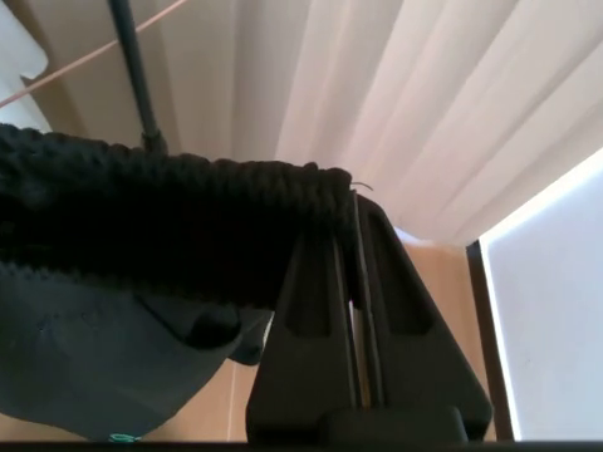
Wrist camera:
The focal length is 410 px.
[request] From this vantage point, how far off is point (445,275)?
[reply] 55.6 in
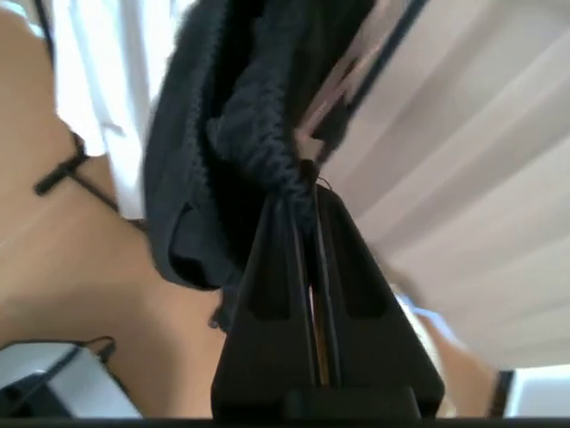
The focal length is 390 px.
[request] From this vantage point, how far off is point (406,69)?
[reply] 31.9 in
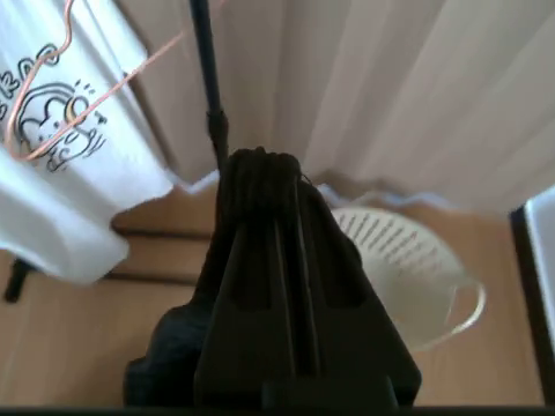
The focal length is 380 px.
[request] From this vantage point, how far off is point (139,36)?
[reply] 27.6 in
